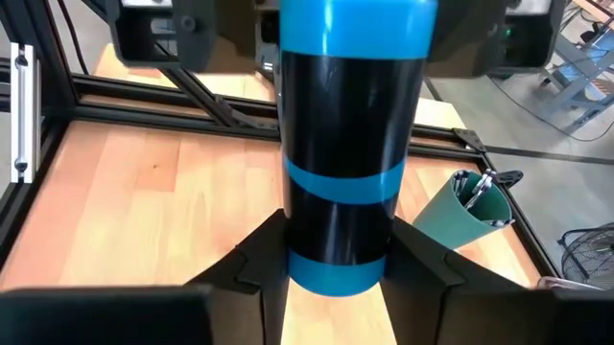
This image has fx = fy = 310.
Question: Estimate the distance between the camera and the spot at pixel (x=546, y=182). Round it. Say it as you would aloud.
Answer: two hundred twenty-five centimetres

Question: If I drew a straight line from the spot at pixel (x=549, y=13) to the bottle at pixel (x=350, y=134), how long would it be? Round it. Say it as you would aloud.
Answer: twelve centimetres

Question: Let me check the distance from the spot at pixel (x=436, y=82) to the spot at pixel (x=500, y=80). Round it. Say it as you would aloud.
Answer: ninety-nine centimetres

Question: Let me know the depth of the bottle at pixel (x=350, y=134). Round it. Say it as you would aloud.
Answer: seven centimetres

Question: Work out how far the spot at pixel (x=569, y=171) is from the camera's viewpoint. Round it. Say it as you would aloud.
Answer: two hundred forty-six centimetres

